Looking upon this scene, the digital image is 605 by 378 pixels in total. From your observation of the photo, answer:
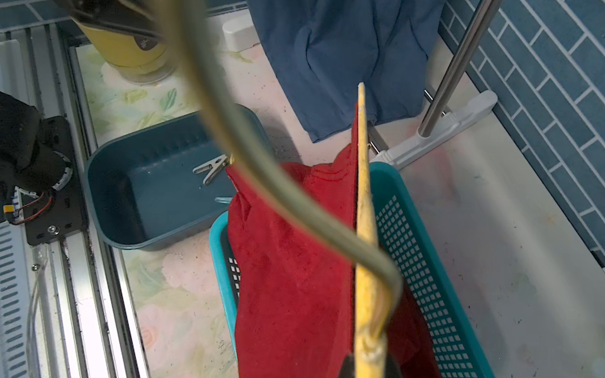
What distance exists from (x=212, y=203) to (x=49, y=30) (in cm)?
45.6

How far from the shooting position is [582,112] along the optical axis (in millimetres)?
426

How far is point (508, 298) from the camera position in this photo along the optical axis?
0.459 meters

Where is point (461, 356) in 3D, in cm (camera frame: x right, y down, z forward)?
(20.1, 19.7, 35.8)

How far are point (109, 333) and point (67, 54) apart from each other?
0.478 metres

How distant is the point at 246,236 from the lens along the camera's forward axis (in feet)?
1.201

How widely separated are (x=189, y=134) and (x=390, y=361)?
525 mm

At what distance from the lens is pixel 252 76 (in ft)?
2.074

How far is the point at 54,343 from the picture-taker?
0.476m

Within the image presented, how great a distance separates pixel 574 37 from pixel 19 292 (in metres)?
0.868

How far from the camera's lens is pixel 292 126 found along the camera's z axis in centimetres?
59.0

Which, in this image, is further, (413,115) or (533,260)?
(413,115)

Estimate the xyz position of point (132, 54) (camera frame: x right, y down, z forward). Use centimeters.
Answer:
(-26.6, -20.4, 56.7)

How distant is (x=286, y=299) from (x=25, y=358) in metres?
0.378

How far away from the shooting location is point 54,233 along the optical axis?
522mm

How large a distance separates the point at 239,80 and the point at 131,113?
190mm

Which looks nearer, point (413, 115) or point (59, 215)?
point (59, 215)

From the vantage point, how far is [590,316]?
440mm

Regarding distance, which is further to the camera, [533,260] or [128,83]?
[128,83]

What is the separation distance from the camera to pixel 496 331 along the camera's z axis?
0.442 meters

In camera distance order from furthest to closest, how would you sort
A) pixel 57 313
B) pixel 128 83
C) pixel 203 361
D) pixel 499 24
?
pixel 128 83, pixel 499 24, pixel 57 313, pixel 203 361

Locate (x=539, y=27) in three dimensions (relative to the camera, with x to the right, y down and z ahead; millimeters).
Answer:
(396, -254, 454)

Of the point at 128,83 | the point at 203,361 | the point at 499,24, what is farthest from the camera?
the point at 128,83
